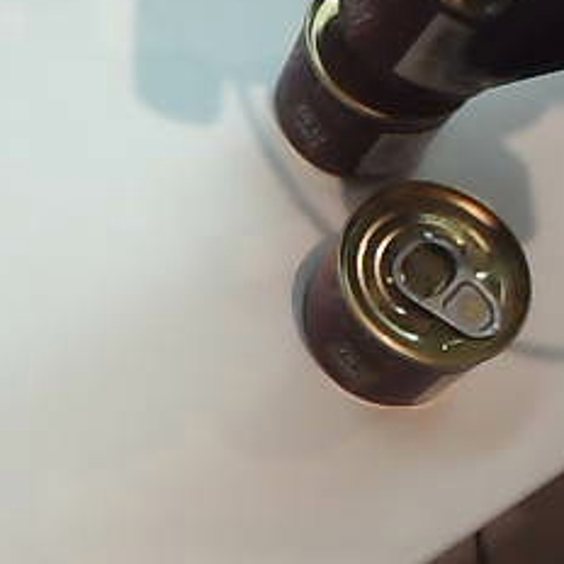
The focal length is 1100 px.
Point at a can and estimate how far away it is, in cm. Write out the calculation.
Location: (419, 292)
Edges: (331, 378), (495, 214)
Size in pixels = sqrt((495 - 331)^2 + (378 - 214)^2) = 232 px
Actual size ≈ 6.3 cm
Depth = focal length * actual size / size in pixels = 1100 * 6.3 / 232 = 29.9 cm
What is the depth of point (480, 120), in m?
0.362
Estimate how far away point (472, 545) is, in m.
0.314
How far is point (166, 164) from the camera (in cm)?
33.5
